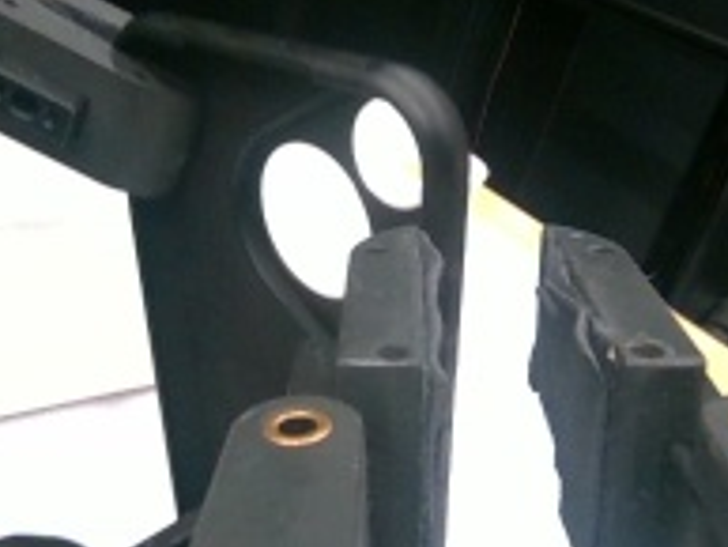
Measured from the camera, the spot at pixel (182, 24) is 15 centimetres away.
The case seen at (216, 228) has a depth from the camera of 16 centimetres.
The real-world distance between the case seen at (216, 228) and the spot at pixel (288, 311) is approximately 2 centimetres.
By my estimate, the spot at pixel (50, 341) is 30 centimetres from the camera.
The spot at pixel (288, 311) has a depth from the camera of 16 centimetres.
The range from the camera to the spot at pixel (148, 186) is 15 centimetres.
